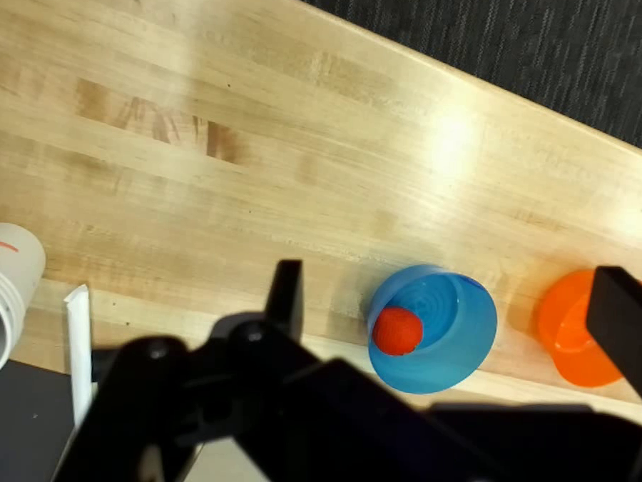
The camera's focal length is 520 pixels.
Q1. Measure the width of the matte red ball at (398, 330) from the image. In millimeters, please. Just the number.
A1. 41

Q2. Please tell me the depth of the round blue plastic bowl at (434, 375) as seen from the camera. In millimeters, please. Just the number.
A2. 489

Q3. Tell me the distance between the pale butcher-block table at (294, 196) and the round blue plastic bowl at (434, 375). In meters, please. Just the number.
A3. 0.213

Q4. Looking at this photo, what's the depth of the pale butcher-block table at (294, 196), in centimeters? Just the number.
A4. 43.2

